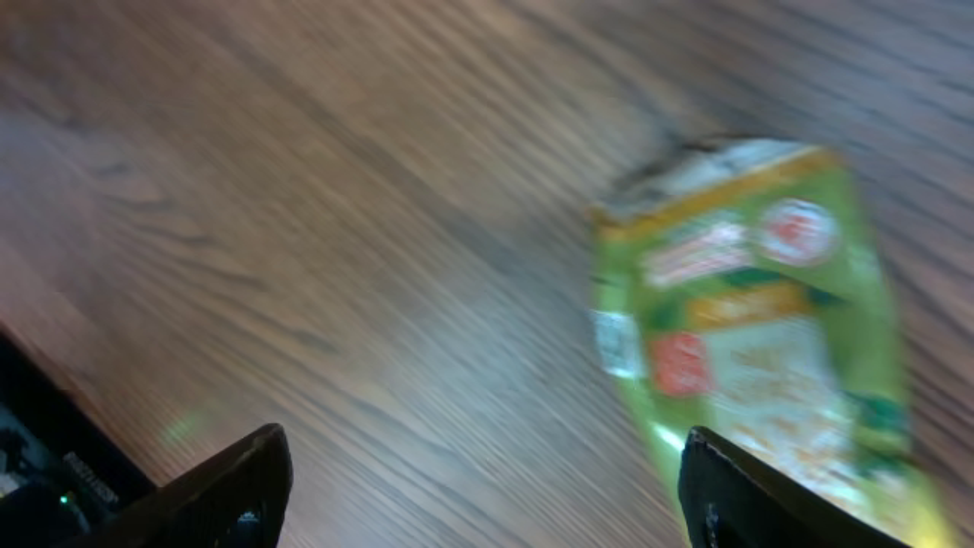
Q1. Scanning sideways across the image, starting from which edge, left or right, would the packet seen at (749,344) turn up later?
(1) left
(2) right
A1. 1

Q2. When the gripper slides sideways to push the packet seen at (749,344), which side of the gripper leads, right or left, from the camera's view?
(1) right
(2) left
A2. 1

